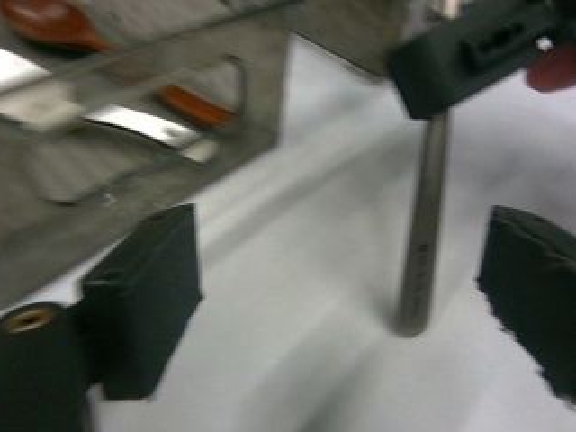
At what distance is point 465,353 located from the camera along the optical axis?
5.80 inches

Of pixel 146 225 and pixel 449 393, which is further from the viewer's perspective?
pixel 449 393

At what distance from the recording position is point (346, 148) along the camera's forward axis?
21.8 centimetres

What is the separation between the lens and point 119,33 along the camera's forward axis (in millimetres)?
267

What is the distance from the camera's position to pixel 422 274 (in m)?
0.132

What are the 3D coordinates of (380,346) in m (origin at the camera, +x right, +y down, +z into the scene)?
(0.035, 0.049, 0.146)

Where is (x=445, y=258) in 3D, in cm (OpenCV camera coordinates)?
(7.2, 1.9, 17.6)

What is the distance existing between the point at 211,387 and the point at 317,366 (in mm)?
37

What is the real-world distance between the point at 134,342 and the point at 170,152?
10.2 centimetres

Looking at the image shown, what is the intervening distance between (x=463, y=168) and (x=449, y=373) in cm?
12.1

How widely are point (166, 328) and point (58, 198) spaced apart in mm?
127

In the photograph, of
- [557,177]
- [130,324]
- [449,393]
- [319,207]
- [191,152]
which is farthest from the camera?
[557,177]

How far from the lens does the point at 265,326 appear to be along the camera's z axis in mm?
147

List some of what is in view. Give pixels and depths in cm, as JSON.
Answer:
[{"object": "fork handle", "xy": [422, 234], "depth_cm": 12.7}]

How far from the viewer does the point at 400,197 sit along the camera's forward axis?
19.8 cm

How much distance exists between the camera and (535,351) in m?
0.073

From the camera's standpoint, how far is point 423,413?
13.2 cm

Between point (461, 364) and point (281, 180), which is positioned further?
point (281, 180)
